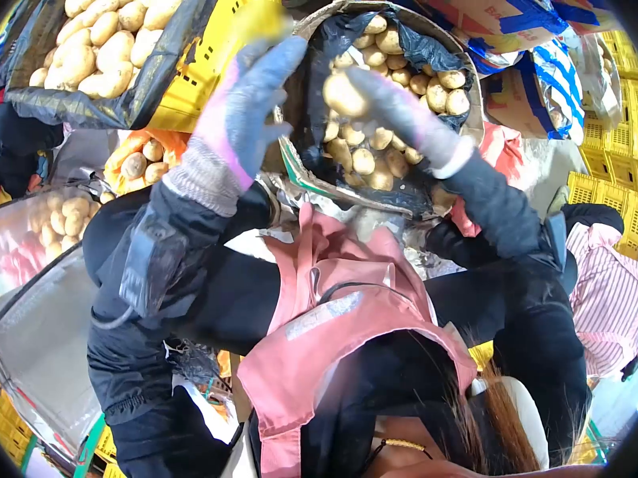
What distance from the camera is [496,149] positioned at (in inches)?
17.35

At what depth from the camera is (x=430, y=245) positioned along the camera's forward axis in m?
0.676

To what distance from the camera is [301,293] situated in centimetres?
40.4

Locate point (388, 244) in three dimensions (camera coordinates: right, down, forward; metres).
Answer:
(0.180, 0.016, 0.617)

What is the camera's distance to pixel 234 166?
0.524ft

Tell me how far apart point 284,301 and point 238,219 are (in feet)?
0.629

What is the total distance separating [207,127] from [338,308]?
0.238 metres

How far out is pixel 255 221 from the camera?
549 millimetres

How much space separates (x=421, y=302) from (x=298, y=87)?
0.555 m

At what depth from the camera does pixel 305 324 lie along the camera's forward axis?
10.99 inches

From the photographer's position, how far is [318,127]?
509mm

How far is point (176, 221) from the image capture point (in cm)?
15.4

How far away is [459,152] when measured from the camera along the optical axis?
9.70 inches

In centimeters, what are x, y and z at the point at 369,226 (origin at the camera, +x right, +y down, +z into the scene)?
(15.7, -3.7, 74.5)

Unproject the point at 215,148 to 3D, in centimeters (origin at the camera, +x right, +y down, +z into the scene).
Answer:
(-6.9, -6.1, 14.5)
